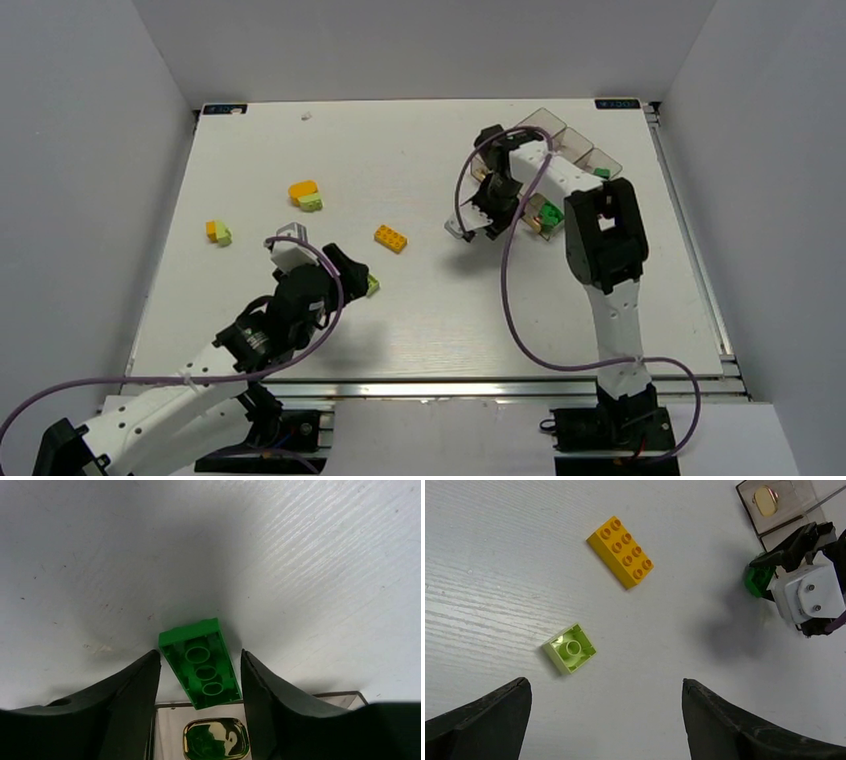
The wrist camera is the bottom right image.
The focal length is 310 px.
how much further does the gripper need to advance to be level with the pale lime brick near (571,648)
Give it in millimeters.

87

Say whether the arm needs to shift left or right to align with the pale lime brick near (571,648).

left

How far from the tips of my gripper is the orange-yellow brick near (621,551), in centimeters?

18.3

